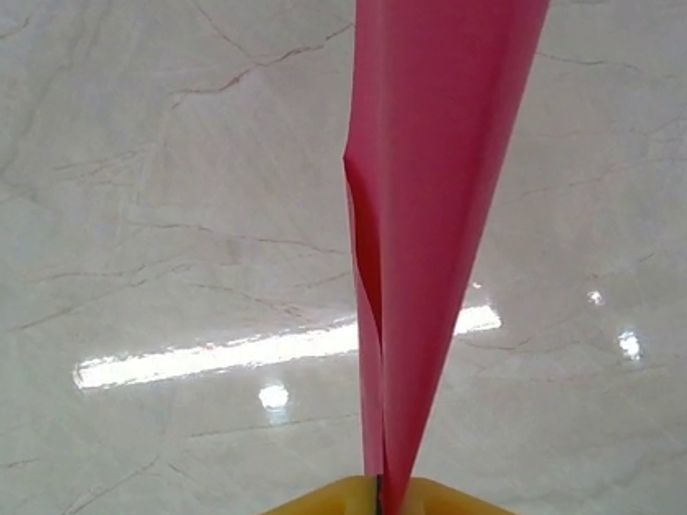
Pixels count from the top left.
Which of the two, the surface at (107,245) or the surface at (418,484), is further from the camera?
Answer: the surface at (107,245)
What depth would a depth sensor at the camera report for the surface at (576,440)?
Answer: 11.0 inches
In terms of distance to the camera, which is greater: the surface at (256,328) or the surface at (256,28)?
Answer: the surface at (256,328)
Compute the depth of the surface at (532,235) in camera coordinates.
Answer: 9.8 inches
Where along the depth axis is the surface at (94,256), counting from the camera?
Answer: 10.1 inches
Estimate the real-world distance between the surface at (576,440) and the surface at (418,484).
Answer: 8.8 inches
